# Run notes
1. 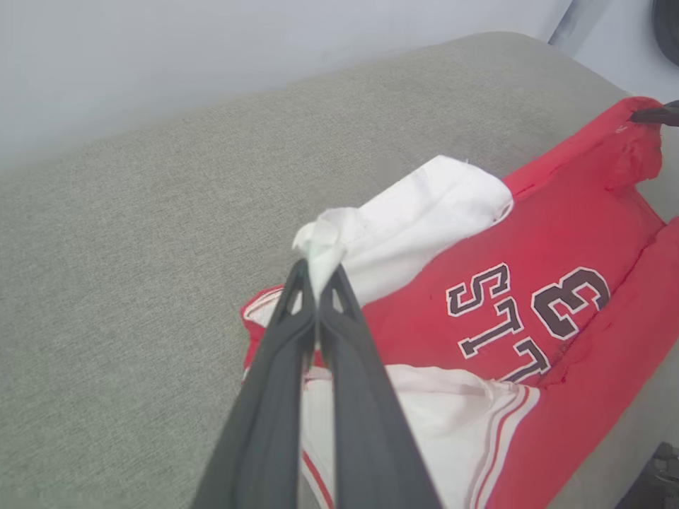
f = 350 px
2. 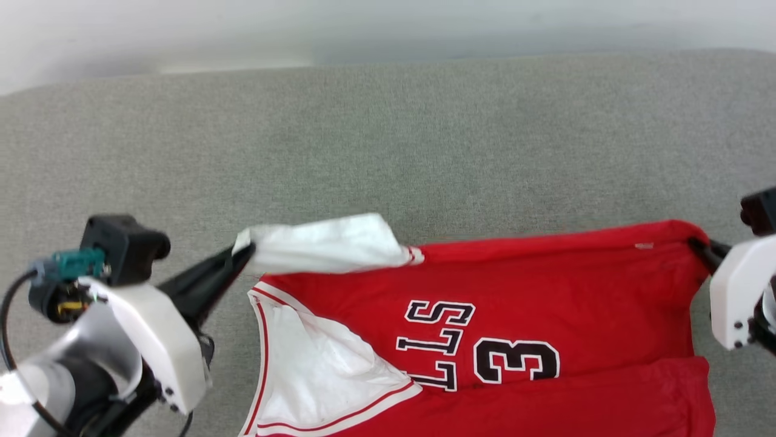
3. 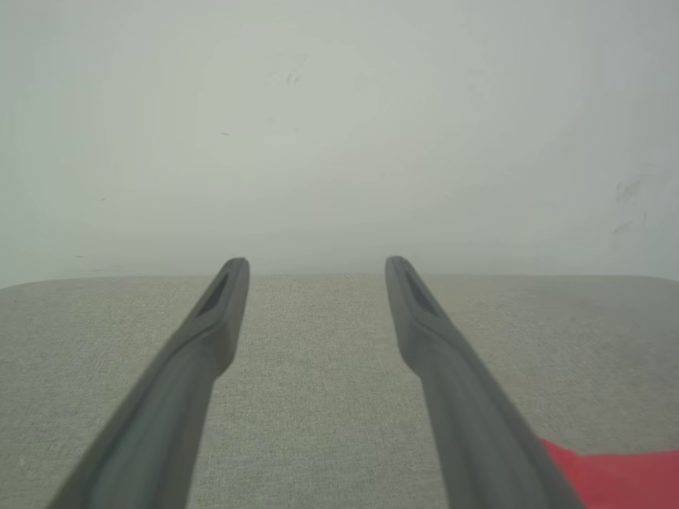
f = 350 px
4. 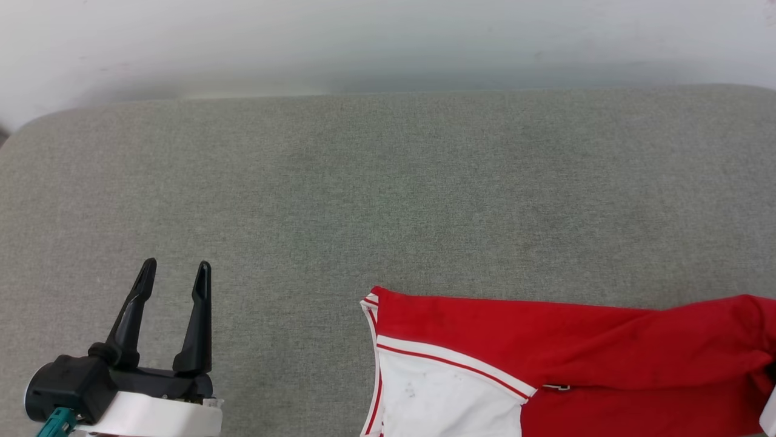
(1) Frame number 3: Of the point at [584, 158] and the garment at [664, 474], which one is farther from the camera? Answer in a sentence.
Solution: In terms of distance to the camera, between the garment at [664, 474] and the point at [584, 158] the larger belongs to the point at [584, 158].
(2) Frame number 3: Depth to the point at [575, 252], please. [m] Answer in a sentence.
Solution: In camera coordinates, the point at [575, 252] has a depth of 0.795 m.
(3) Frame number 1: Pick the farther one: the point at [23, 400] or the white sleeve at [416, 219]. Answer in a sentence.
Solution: Comparing the point at [23, 400] with the white sleeve at [416, 219], the object at greater depth is the point at [23, 400].
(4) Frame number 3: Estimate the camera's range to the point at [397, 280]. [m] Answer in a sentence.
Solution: The distance between the camera and the point at [397, 280] comes out to 0.095 m.
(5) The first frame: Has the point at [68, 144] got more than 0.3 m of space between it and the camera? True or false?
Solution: true
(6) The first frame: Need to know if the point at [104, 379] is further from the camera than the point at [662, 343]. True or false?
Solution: false
